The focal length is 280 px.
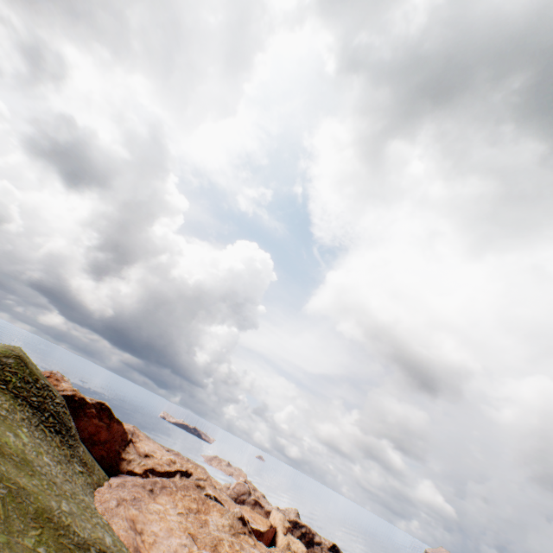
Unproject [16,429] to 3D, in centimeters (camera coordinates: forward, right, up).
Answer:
(3006, -2823, -1658)

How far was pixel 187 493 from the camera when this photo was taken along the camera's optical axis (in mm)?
52562

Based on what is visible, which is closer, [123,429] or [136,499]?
[136,499]

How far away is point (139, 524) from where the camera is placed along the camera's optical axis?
33281 mm

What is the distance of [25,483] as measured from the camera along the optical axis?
71.3ft

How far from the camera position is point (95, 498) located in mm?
33469

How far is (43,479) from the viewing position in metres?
25.4

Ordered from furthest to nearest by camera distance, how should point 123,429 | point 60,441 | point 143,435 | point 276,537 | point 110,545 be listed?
1. point 143,435
2. point 276,537
3. point 123,429
4. point 60,441
5. point 110,545

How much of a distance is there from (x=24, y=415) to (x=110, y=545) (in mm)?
19484

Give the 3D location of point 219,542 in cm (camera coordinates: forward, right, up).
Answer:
(3769, -771, -3622)

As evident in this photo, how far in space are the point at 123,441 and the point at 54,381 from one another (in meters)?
21.2

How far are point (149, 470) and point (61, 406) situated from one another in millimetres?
31093

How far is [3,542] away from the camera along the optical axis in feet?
50.5

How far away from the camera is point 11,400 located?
1310 inches

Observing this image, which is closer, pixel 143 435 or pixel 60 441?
pixel 60 441

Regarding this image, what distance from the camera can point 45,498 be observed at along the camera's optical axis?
22.4 metres

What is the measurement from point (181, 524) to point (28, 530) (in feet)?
90.7

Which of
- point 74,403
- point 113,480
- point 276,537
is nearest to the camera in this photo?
point 113,480

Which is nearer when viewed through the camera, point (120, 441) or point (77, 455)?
point (77, 455)

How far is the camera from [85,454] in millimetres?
40812

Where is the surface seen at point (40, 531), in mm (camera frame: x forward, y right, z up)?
(18938, -16186, -17488)

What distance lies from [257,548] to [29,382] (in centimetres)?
4664

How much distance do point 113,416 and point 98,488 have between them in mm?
21529
